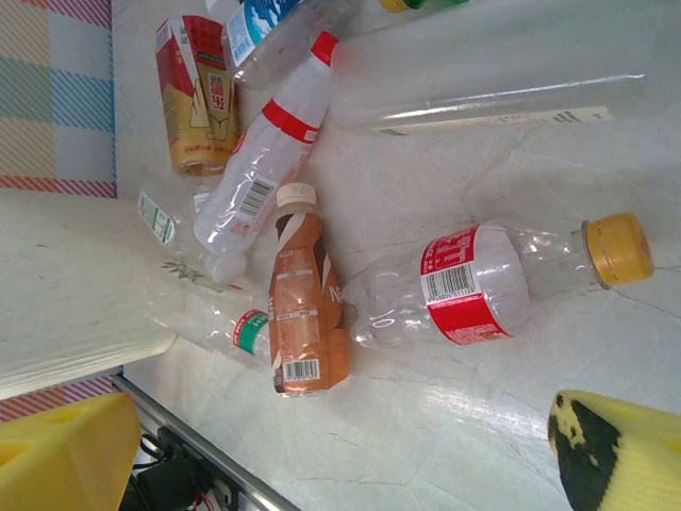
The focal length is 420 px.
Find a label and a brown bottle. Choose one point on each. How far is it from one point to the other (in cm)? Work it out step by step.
Label: pixel (462, 314), depth ≈ 20.5 cm
Brown bottle: pixel (309, 334), depth ≈ 29.8 cm
Gap in the image plane ≈ 8.5 cm
Depth gap = 29.8 - 20.5 = 9.3 cm
Straight-line distance = √(gap in the image plane² + depth gap²) = √(8.5² + 9.3²) = 12.6 cm
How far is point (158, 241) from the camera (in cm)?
46.2
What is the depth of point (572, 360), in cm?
22.5
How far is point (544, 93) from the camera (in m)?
0.18
